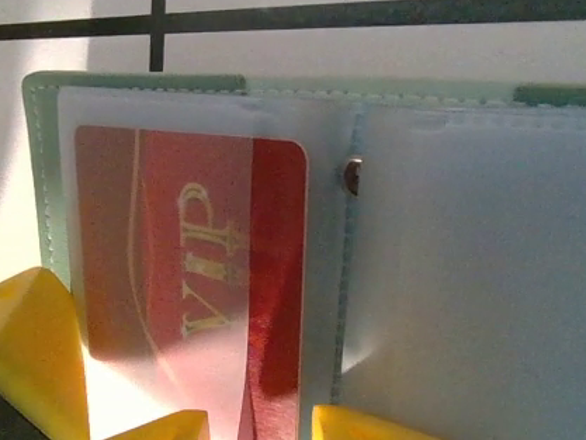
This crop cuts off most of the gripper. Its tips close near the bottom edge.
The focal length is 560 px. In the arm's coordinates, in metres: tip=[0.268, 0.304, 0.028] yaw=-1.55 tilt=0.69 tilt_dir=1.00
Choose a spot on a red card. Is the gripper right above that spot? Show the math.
Red card: at (177, 270)
Going straight down, the gripper lands at: (280, 422)
Offset right in the image ≈ -0.019 m
Offset up in the image ≈ 0.026 m
Image right, in the arm's axes = (cos(yaw), sin(yaw)) = (cos(-1.55), sin(-1.55)) = (0.021, -1.000)
Image up, in the arm's axes = (-sin(yaw), cos(yaw)) = (1.000, 0.021)
Move = offset right × image right + offset up × image up = -0.019 × (0.021, -1.000) + 0.026 × (1.000, 0.021) = (0.026, 0.020) m
Goal = tip + move = (0.268, 0.304) + (0.026, 0.020) = (0.294, 0.324) m
Length of the move = √(0.026² + 0.020²) = 0.033 m
Lined up (within 0.02 m)? 0.033 ≥ 0.02, so no
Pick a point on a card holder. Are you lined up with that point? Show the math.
Card holder: at (499, 309)
Going straight down, the gripper lands at: (280, 422)
Offset right in the image ≈ 0.035 m
Offset up in the image ≈ 0.024 m
Image right, in the arm's axes = (cos(yaw), sin(yaw)) = (cos(-1.55), sin(-1.55)) = (0.021, -1.000)
Image up, in the arm's axes = (-sin(yaw), cos(yaw)) = (1.000, 0.021)
Move = offset right × image right + offset up × image up = 0.035 × (0.021, -1.000) + 0.024 × (1.000, 0.021) = (0.025, -0.034) m
Goal = tip + move = (0.268, 0.304) + (0.025, -0.034) = (0.293, 0.270) m
Length of the move = √(0.025² + (-0.034)²) = 0.042 m
Lined up (within 0.02 m)? 0.042 ≥ 0.02, so no
